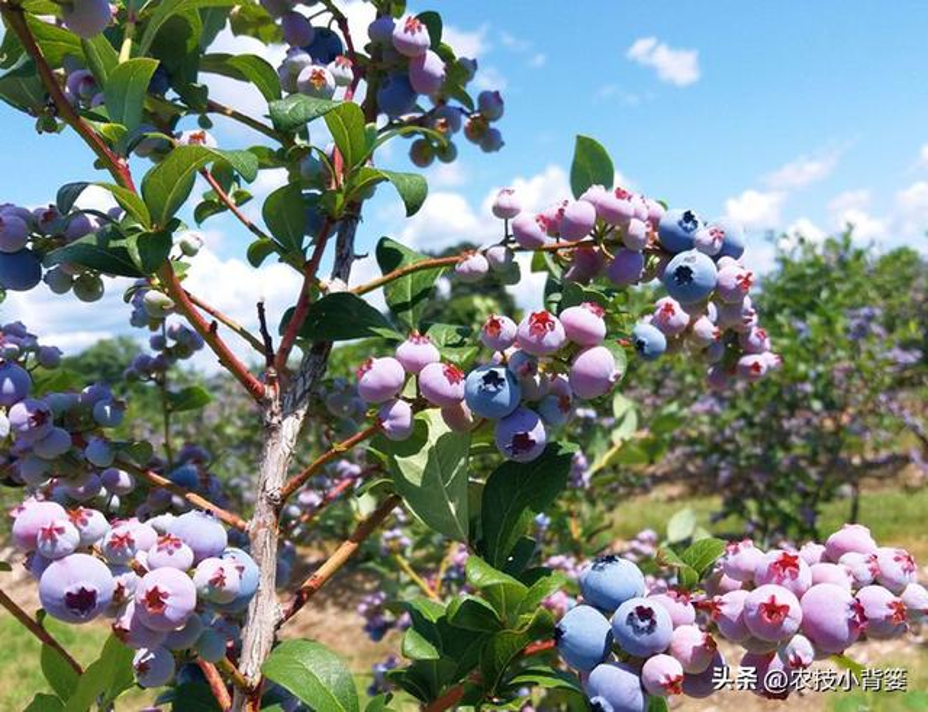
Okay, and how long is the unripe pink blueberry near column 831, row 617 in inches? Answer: About 0.7 inches.
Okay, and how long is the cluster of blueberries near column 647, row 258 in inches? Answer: About 3.3 inches.
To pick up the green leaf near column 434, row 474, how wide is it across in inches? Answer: About 0.7 inches.
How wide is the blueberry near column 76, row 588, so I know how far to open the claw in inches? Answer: About 0.6 inches.
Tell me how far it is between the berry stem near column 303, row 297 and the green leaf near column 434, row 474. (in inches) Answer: About 2.3 inches.
